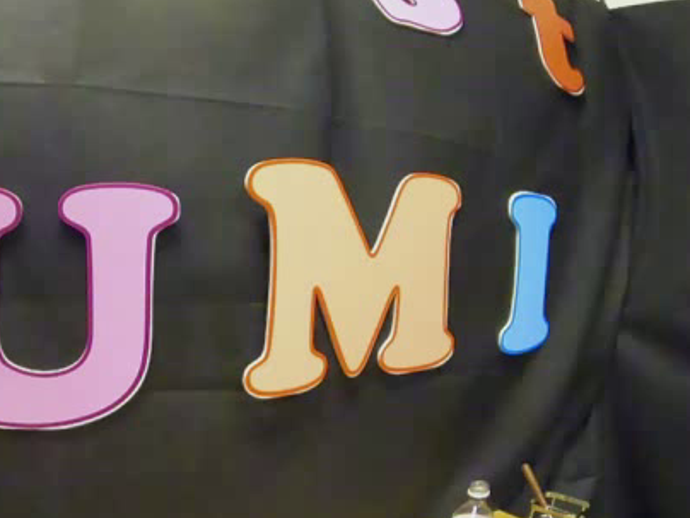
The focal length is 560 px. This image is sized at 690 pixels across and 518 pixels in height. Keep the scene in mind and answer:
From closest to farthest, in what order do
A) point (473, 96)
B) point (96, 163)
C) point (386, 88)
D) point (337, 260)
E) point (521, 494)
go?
point (96, 163)
point (337, 260)
point (386, 88)
point (473, 96)
point (521, 494)

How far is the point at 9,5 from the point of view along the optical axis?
1.557 ft

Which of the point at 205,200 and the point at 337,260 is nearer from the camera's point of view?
the point at 205,200

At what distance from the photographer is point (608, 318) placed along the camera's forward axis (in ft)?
3.436

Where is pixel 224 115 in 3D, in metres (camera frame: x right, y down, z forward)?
(-0.127, -0.186, 0.590)

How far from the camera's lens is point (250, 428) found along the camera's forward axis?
606mm

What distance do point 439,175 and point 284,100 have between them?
25.4 cm

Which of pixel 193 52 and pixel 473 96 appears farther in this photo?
pixel 473 96

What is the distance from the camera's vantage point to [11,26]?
0.474 meters

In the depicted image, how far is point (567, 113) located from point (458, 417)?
0.660m

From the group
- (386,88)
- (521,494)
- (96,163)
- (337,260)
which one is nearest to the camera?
(96,163)

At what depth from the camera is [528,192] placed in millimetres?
882

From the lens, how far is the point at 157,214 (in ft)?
1.768

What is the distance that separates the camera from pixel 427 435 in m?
0.773

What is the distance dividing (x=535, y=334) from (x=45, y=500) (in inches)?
31.04

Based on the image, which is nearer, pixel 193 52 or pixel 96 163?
pixel 96 163

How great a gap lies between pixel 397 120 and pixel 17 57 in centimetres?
48.0

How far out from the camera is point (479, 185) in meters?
0.808

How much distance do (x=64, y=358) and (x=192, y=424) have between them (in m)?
0.169

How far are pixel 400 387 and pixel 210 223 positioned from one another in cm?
36.1

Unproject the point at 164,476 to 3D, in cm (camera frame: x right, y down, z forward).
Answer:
(-19.3, 28.1, 55.0)

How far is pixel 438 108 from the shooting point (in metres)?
0.770

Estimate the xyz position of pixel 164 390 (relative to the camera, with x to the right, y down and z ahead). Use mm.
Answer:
(-190, 161, 547)
